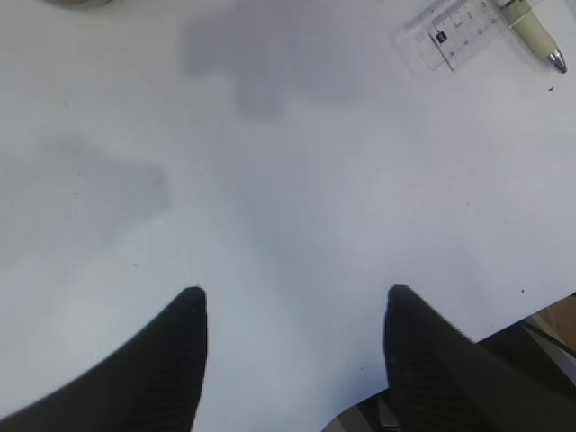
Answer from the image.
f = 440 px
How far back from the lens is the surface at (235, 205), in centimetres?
24.6 centimetres.
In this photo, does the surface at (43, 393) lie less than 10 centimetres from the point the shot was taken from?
No.
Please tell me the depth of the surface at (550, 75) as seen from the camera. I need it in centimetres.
26.7 centimetres.
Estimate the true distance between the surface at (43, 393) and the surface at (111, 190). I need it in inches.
4.6 inches.
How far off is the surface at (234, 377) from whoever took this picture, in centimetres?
25.9 centimetres.
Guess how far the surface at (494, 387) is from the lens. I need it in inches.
2.9 inches.
